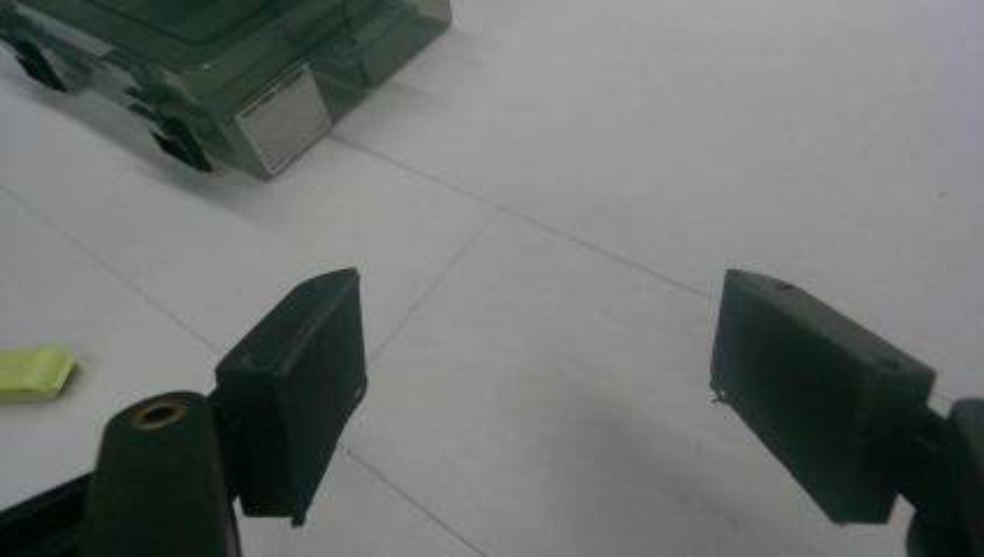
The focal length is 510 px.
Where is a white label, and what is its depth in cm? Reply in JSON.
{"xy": [284, 121], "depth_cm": 18.9}
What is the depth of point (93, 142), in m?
0.225
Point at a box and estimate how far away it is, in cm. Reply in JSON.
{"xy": [237, 75], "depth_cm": 17.0}
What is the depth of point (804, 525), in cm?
11.7
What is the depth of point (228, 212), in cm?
19.2
